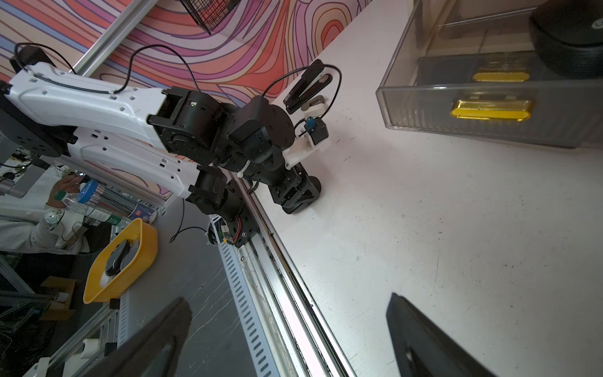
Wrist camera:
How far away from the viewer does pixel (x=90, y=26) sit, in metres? 0.463
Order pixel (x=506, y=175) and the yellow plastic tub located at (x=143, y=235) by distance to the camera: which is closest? pixel (x=506, y=175)
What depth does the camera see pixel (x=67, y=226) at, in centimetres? 99.0
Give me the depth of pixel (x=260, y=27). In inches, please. 24.7
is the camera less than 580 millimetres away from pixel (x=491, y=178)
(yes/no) Yes.
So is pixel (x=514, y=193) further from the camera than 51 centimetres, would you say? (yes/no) No.
